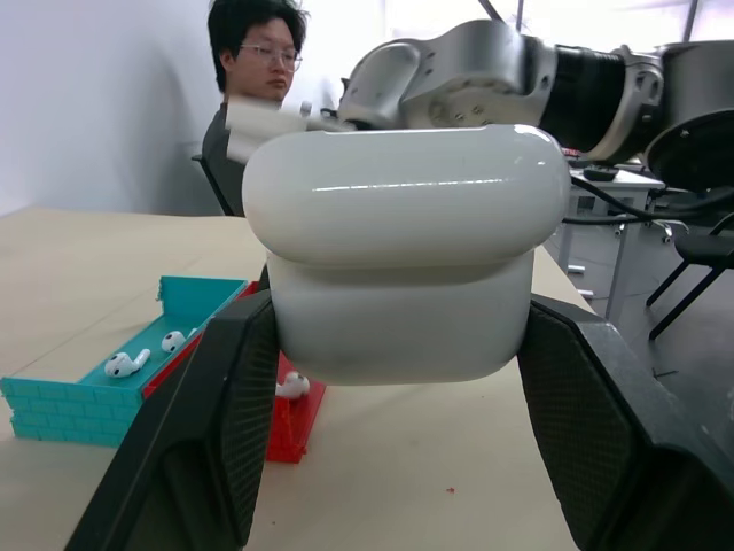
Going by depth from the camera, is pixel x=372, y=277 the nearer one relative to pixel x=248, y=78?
yes
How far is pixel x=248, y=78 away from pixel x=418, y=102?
roughly 88.0 cm
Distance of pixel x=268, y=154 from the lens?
roughly 7.8 cm
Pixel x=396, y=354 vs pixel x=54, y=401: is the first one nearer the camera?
yes
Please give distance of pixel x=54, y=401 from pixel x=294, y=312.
roughly 23.1 cm
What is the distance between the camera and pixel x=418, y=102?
roughly 25.4 cm
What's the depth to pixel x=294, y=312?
roughly 8.6 cm
